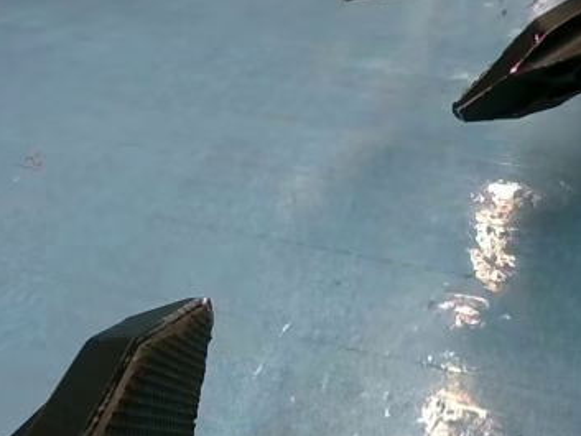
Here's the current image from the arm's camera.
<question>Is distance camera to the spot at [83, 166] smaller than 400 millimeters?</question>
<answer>yep</answer>
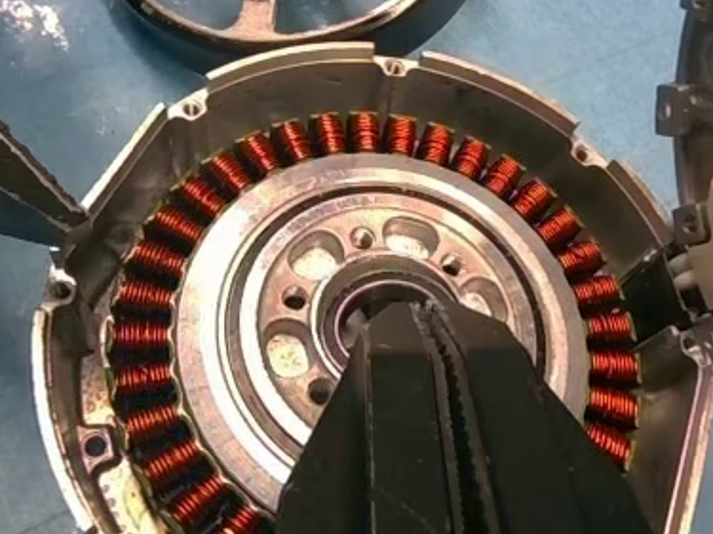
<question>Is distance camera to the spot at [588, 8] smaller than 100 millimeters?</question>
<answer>nope</answer>
